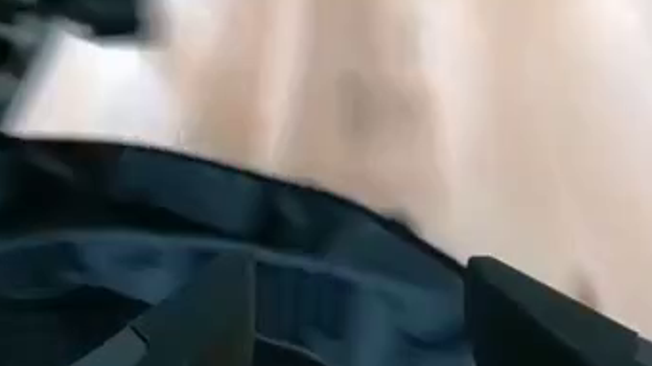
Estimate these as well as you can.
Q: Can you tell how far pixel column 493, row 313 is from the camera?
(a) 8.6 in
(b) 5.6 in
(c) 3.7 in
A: c
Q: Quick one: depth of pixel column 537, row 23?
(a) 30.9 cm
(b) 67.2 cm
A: a
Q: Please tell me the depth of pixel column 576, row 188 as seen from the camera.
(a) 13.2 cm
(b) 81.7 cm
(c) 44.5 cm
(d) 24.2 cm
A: d
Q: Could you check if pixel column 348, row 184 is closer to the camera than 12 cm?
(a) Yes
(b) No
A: b
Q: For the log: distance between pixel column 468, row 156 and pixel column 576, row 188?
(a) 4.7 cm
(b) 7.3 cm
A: a
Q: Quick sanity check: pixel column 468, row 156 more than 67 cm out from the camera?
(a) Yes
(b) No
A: b
